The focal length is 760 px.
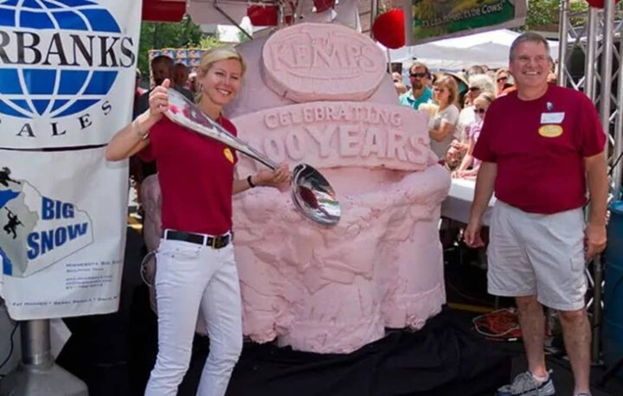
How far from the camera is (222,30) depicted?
13.6 meters

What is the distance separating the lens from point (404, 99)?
329 inches

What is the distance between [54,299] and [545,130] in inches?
92.3

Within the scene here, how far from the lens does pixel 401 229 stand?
4.14 meters

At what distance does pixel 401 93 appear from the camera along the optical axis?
935 cm

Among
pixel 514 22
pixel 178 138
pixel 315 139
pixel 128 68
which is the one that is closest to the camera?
pixel 178 138

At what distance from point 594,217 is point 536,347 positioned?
779 mm

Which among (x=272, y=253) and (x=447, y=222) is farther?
(x=447, y=222)

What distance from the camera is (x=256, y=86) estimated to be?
4148mm

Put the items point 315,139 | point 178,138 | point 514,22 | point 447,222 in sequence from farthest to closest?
point 447,222, point 514,22, point 315,139, point 178,138

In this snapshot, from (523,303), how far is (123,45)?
2332 millimetres

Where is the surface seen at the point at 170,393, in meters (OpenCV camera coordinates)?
(-0.54, 0.76, 2.94)

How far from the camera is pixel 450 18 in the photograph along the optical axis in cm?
657

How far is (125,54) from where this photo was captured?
3.31 metres

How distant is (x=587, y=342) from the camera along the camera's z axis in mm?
3703

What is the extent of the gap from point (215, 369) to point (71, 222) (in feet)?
2.96

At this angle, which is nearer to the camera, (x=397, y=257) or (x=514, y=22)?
(x=397, y=257)

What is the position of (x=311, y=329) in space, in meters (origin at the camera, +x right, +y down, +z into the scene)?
(0.00, 0.69, 3.98)

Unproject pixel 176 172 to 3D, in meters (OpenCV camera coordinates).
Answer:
(-0.50, -0.10, 2.85)

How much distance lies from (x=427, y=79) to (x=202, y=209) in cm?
580

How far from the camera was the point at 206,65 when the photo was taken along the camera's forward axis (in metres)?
3.03

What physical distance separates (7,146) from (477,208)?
89.8 inches

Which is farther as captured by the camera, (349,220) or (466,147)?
(466,147)
